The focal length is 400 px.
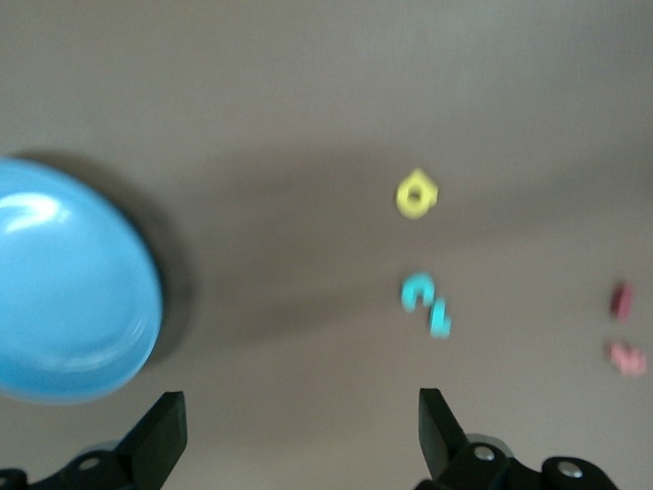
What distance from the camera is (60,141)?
281mm

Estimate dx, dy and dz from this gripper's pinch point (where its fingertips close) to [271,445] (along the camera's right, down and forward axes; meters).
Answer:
(-0.046, 0.129, 0.219)

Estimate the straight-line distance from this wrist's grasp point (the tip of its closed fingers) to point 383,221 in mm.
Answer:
168

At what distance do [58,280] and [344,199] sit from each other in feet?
0.781

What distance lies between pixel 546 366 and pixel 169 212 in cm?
34.2

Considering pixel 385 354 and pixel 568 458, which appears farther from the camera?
pixel 385 354

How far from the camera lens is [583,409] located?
36.1 cm

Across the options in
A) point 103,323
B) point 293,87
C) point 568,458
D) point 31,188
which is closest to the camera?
point 568,458

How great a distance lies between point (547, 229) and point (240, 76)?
25.1 cm

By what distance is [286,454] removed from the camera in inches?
15.24

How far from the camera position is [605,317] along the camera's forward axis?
1.074 feet

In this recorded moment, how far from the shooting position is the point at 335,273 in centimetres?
31.6

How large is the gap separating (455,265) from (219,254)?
18.6 cm

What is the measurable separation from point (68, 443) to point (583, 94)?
53.6 cm

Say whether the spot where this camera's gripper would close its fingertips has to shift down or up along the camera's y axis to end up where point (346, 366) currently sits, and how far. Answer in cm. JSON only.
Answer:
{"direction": "down", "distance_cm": 4.1}

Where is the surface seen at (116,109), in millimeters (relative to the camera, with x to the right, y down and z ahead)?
(-148, -97, 273)

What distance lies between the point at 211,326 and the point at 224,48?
0.701ft

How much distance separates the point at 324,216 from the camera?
0.300 metres

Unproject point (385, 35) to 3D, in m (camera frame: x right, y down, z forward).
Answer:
(0.036, -0.139, 0.254)

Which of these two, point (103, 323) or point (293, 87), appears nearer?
point (293, 87)

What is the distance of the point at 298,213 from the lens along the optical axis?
11.77 inches

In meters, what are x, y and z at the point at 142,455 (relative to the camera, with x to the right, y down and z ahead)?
(-0.055, 0.061, 0.116)

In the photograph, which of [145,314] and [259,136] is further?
[145,314]

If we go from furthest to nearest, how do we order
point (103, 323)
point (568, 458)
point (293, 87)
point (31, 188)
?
point (103, 323), point (31, 188), point (293, 87), point (568, 458)

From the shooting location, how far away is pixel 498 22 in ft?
0.823

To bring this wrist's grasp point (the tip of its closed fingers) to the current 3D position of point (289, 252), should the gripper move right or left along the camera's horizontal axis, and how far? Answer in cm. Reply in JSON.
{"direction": "left", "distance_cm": 2.1}

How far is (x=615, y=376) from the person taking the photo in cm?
34.8
